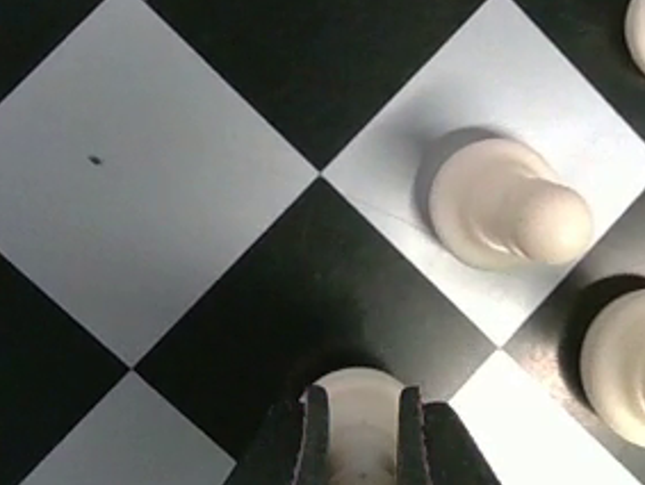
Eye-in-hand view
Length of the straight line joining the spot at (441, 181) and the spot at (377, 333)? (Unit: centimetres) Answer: 2 centimetres
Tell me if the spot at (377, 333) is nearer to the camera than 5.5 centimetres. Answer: no
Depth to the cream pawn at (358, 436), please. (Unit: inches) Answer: 4 inches
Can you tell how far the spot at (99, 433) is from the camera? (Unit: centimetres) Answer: 11 centimetres
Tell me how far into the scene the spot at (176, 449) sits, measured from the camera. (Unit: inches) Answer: 4 inches
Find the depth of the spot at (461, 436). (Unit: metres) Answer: 0.08 metres
